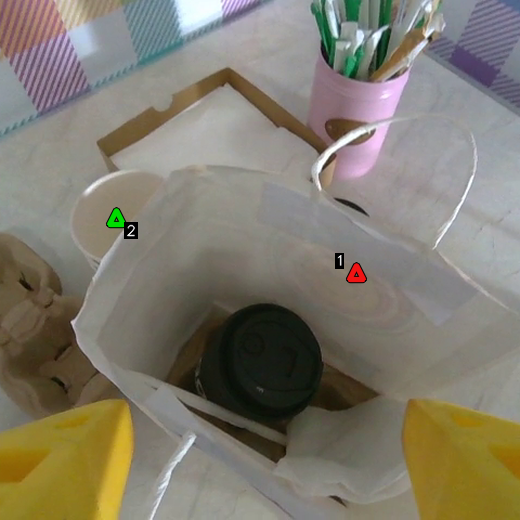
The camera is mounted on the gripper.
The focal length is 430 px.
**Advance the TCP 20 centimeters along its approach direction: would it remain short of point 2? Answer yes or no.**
yes

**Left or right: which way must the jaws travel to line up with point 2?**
left

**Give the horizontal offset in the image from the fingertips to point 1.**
right 6 centimeters

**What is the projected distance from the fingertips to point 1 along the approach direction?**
about 17 centimeters

